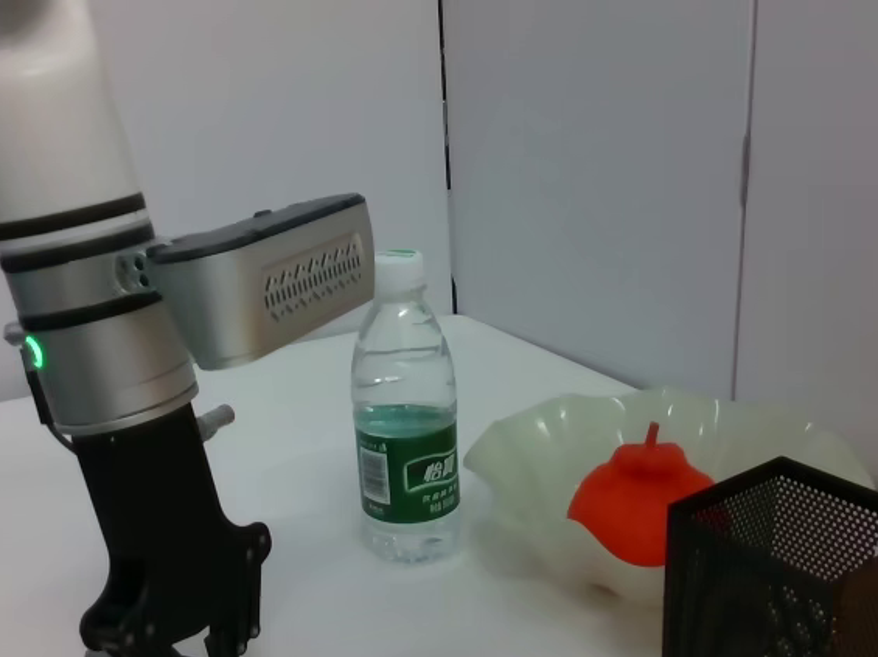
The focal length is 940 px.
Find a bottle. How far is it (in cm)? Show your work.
Pixel: (407, 412)
Edge pixels: (397, 250), (411, 560)
Span in the image = sqrt((411 - 397)^2 + (560 - 250)^2) = 310 px
Physical span ≈ 17.8 cm
Depth = focal length * physical span / span in the image = 940 * 17.8 / 310 = 54.0 cm
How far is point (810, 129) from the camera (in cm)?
59.9
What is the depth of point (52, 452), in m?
0.744
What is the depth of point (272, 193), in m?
0.936
